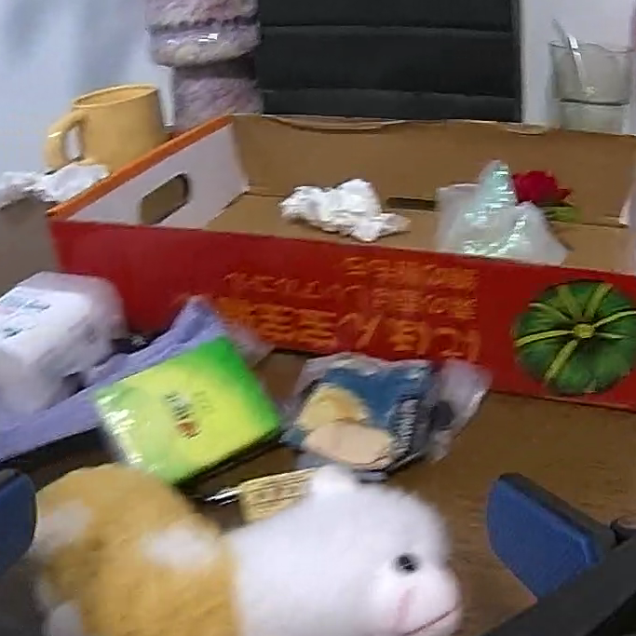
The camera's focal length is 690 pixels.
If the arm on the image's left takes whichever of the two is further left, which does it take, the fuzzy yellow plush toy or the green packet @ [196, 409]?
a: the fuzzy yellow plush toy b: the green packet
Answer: b
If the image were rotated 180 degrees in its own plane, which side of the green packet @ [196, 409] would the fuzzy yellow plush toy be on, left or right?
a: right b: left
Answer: b
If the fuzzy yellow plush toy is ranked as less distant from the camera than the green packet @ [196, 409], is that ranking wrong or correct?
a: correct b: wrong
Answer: a
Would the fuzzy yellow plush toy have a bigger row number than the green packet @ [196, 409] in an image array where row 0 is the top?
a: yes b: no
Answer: a
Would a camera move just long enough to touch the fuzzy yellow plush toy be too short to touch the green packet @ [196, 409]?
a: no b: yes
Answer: b
